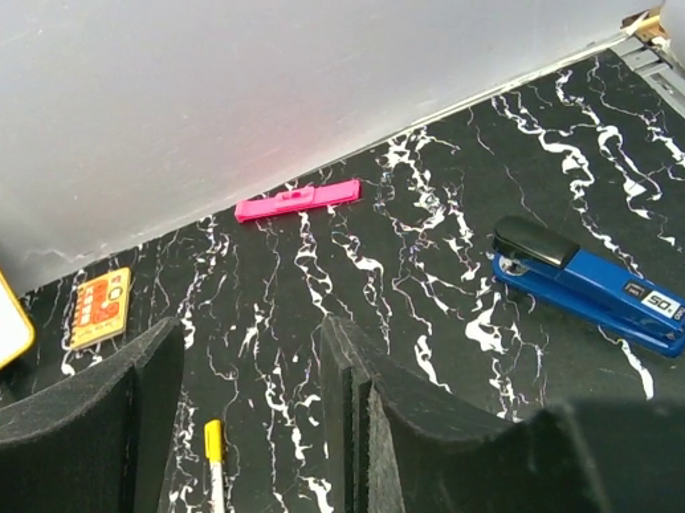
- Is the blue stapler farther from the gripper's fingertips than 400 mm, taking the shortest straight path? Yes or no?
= No.
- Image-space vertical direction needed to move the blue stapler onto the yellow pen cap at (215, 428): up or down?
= down
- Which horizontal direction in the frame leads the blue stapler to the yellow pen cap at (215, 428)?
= left
